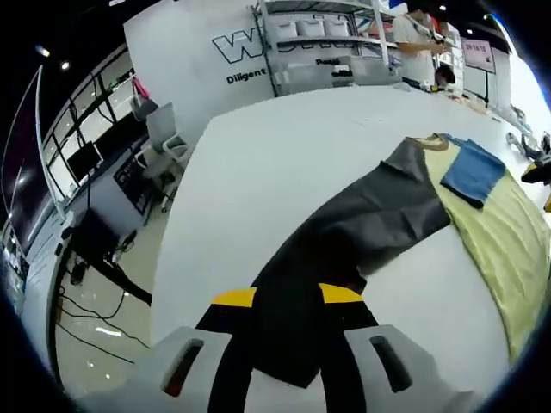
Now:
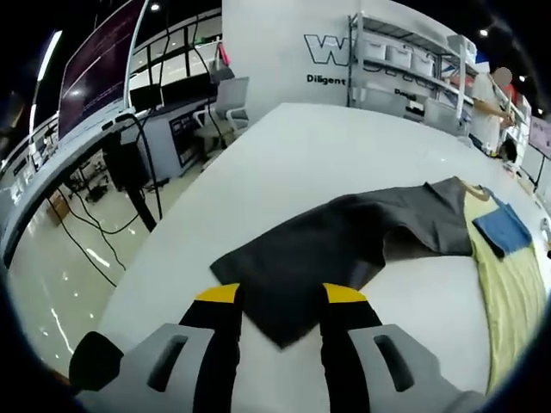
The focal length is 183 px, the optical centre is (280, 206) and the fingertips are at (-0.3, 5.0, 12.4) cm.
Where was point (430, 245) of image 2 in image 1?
[406, 242]
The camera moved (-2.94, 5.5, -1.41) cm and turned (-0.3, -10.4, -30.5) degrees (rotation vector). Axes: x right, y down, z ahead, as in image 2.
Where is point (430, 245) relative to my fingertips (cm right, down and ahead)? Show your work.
In image 1: (406, 242)
Lens distortion: too large to triangulate
Depth ≈ 13.4 cm
Right of the camera ≈ 15.1 cm
Down from the camera ≈ 4.0 cm
Offset = (right, down, depth) − fingertips = (15.1, 4.0, 13.4) − (-0.3, 5.0, 12.4) = (15.4, -1.0, 1.0) cm
Would the fingertips close on that exact spot? no
